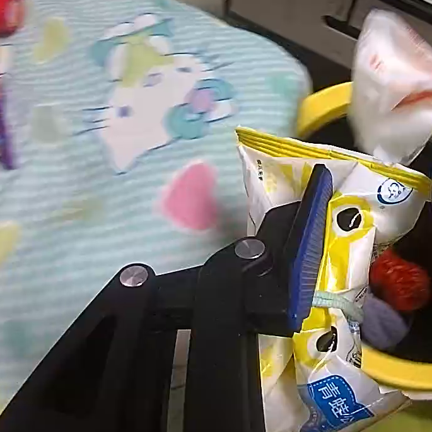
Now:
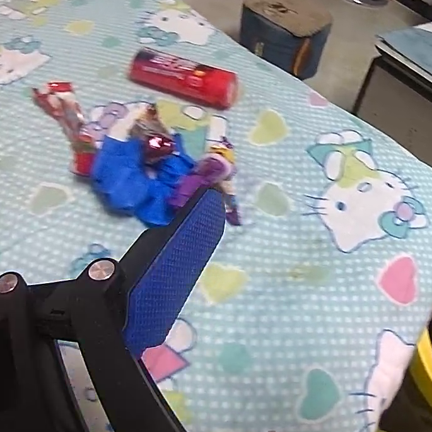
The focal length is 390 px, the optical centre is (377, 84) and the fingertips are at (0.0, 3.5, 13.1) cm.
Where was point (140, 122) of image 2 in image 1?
out of view
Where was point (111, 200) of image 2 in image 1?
out of view
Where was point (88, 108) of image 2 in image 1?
out of view
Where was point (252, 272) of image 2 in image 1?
[28, 223]
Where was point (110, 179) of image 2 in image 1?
out of view
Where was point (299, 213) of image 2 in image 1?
[73, 134]
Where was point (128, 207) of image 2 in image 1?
out of view
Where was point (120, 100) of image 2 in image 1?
out of view
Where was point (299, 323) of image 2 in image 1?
[65, 283]
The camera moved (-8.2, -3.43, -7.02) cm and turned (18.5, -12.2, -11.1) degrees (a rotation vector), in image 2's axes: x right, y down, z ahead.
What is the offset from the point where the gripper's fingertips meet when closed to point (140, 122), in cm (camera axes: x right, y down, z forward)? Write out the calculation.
Same point in image 1: out of view, so can't triangulate
Estimated depth ≈ 22.2 cm
Right of the camera ≈ -15.6 cm
Down from the camera ≈ 2.5 cm
Offset = (right, down, depth) - fingertips = (-15.6, 2.5, 22.2) - (0.0, 3.5, 13.1) = (-15.6, -1.0, 9.1) cm
Between the fingers? no
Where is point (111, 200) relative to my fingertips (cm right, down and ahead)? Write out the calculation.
Same point in image 1: out of view, so can't triangulate
Estimated depth ≈ 17.7 cm
Right of the camera ≈ -15.1 cm
Down from the camera ≈ 6.6 cm
Offset = (right, down, depth) - fingertips = (-15.1, 6.6, 17.7) - (0.0, 3.5, 13.1) = (-15.1, 3.1, 4.6) cm
Between the fingers? no
